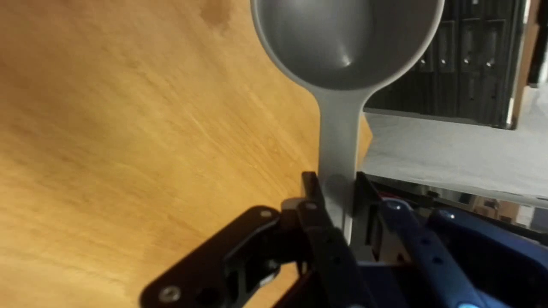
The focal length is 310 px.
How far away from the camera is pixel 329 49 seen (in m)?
0.170

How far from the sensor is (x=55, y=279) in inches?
8.84

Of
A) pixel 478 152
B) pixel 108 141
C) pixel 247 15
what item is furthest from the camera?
pixel 478 152

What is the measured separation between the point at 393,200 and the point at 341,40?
0.090 m

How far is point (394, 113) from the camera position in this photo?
1.514 meters

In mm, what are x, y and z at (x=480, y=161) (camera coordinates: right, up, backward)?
(991, -26, -1518)

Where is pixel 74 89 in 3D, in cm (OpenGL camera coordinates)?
(-13.5, 4.4, -21.0)

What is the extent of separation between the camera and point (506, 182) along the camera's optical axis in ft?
4.623

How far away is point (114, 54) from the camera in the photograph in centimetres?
22.5

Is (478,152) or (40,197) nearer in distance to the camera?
(40,197)

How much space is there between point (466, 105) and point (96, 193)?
4.537ft

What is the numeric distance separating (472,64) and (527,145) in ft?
2.135

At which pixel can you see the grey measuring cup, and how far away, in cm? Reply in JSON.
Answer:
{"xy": [346, 42], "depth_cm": 17.0}

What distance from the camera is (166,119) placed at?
265 mm

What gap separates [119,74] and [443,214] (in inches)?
8.87

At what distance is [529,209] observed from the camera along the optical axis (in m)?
2.010

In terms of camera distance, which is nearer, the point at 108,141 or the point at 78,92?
the point at 78,92

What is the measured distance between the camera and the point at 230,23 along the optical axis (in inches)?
11.63
